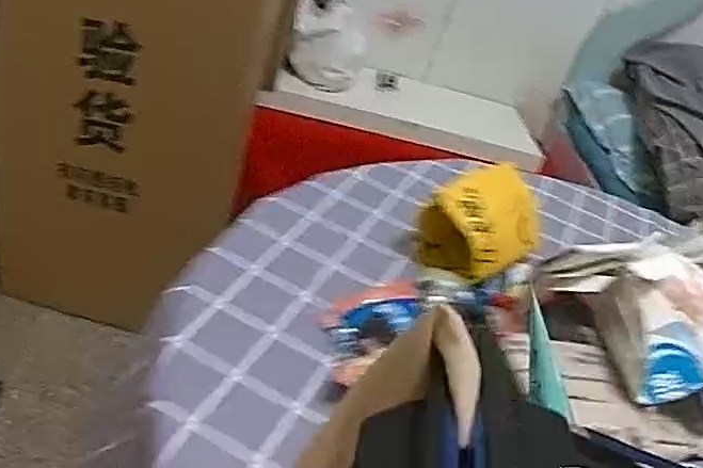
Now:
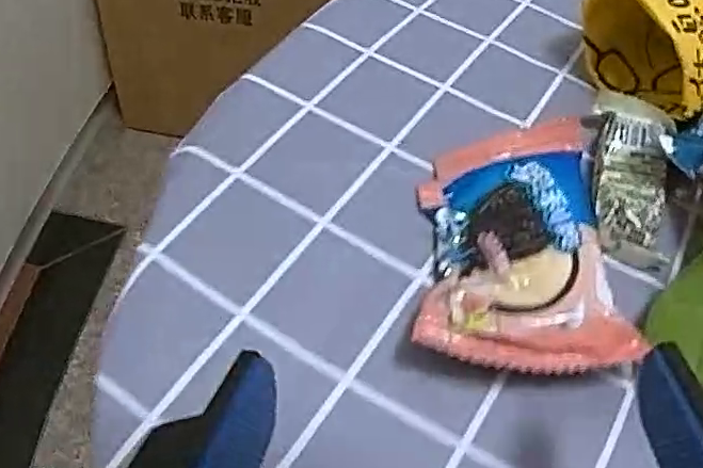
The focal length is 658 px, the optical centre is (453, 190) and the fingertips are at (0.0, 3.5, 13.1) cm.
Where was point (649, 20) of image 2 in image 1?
[452, 226]
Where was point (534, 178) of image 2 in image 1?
[390, 310]
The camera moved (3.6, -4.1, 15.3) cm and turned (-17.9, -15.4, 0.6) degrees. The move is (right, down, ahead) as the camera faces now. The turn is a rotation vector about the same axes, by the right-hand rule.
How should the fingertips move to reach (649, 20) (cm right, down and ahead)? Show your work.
In image 1: (452, 226)
Lens distortion: too large to triangulate
Depth: about 24.0 cm
Right of the camera: about 7.6 cm
Down from the camera: about -6.6 cm
From the fingertips = (right, down, depth) - fingertips = (7.6, -6.6, 24.0) - (0.0, 3.5, 13.1) = (7.6, -10.1, 10.9) cm
Between the fingers? no
